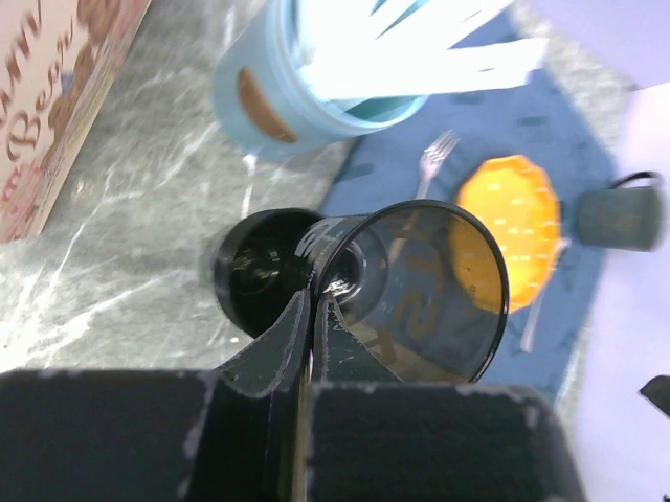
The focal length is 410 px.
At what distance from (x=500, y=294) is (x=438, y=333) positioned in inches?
1.44

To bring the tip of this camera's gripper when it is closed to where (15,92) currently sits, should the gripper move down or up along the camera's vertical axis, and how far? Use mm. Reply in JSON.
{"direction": "up", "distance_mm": 70}

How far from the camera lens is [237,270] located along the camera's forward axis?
0.973ft

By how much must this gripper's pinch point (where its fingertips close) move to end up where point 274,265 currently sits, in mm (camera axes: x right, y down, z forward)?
(-38, -9, 158)

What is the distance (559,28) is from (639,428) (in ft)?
2.000

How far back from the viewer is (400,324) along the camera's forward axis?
8.31 inches

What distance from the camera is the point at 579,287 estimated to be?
63.2 centimetres

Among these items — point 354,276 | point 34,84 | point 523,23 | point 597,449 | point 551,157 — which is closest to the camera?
point 34,84

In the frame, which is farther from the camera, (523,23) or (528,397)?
(523,23)

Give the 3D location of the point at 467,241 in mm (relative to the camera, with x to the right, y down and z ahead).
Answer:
(57, -5, 175)

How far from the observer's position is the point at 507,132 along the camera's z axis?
518 millimetres

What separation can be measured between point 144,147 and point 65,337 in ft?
0.510

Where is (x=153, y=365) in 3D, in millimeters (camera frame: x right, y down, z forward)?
(-148, 92, 334)

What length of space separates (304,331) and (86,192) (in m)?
0.272

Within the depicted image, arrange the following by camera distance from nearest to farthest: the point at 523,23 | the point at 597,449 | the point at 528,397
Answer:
1. the point at 528,397
2. the point at 523,23
3. the point at 597,449

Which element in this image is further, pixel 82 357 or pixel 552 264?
pixel 552 264

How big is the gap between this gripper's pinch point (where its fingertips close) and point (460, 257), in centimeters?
7.4

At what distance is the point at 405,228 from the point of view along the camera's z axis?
0.639 ft

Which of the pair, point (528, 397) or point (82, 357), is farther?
point (82, 357)

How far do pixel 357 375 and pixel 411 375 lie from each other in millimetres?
113

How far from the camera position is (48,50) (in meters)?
0.142

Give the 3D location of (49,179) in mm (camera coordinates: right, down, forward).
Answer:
(-162, -42, 231)

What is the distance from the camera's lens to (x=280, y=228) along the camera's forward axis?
29.0cm

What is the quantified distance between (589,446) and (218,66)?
79.2 centimetres

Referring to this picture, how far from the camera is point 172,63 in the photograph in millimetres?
325

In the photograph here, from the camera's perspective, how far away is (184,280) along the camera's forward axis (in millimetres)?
342

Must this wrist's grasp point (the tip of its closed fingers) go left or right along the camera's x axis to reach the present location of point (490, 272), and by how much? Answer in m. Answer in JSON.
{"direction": "right", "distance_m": 0.073}
